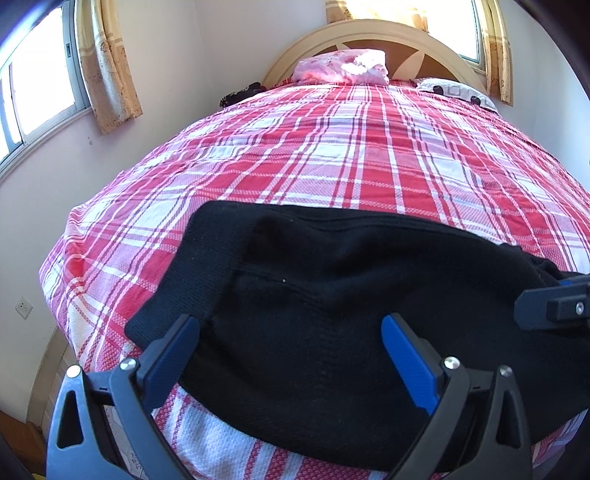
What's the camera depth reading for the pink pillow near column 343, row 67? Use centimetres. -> 89.3 cm
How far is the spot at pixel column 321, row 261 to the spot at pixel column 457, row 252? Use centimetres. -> 8.7 cm
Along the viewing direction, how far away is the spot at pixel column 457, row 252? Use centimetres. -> 11.0 cm
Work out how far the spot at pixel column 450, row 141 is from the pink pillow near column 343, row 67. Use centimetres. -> 100.5 cm
